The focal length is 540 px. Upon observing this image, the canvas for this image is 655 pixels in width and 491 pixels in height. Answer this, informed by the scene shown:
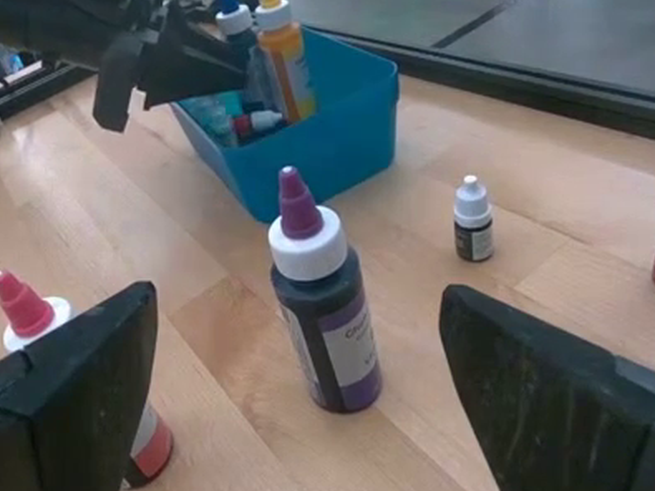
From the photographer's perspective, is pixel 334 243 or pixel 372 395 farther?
pixel 372 395

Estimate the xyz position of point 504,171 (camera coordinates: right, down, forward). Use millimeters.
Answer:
(109, -47, 350)

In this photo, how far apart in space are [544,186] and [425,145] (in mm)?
89

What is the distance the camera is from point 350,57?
15.10 inches

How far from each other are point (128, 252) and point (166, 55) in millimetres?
139

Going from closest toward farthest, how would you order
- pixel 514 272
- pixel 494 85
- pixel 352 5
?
pixel 514 272
pixel 494 85
pixel 352 5

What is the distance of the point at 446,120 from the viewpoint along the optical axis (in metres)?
0.409

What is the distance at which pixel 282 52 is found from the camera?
1.339 feet

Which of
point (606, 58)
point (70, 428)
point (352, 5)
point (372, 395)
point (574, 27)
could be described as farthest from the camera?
point (352, 5)

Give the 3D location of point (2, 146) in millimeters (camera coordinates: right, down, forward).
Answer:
(-374, -113, 567)

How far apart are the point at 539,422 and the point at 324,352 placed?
5.45 inches

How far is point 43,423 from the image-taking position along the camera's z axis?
5.5 cm

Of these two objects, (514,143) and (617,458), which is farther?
(514,143)

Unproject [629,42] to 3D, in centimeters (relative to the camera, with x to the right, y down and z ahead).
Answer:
(107.8, -73.7, 205.9)

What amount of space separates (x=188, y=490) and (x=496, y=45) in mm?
2355

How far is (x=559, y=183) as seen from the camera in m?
0.331

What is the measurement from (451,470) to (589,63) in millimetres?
2129

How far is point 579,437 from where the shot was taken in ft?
0.238

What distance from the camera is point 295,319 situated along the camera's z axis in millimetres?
206

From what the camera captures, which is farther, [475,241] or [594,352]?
[475,241]

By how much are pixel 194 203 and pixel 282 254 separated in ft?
0.735

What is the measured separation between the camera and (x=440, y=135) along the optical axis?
0.396m

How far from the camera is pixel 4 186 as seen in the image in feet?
1.602
